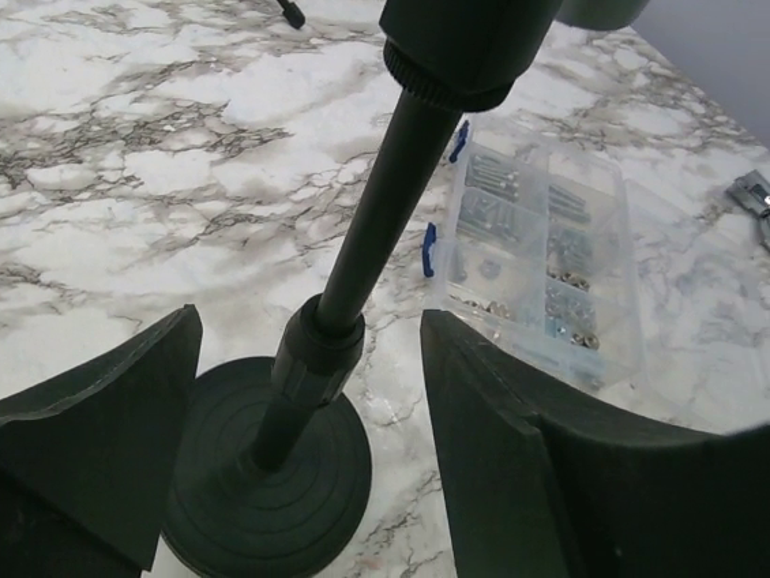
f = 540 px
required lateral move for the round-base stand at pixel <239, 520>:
Left
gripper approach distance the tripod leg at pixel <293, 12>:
41.1 cm
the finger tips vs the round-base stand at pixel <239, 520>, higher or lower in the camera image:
Higher
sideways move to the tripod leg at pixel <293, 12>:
3.4 cm to the left
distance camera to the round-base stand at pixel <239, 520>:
24.1 cm
